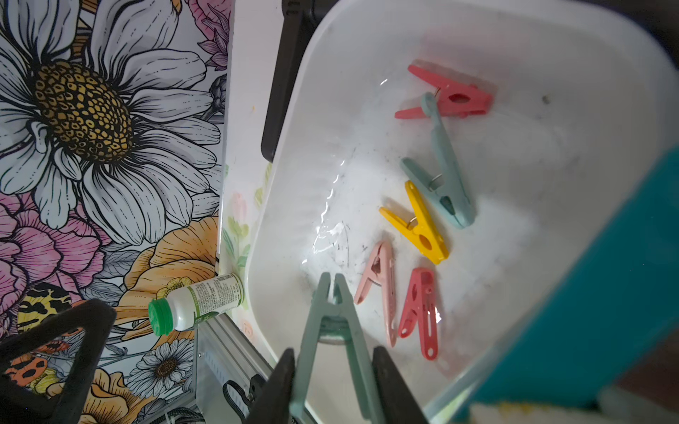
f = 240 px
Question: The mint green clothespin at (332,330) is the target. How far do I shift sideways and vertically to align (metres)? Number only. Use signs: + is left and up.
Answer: (0.001, 0.004)

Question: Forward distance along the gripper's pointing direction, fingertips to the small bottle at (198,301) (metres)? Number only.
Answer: 0.166

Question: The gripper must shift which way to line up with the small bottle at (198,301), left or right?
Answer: left

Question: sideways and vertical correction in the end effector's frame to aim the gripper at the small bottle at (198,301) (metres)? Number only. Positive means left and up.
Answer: (0.174, -0.133)

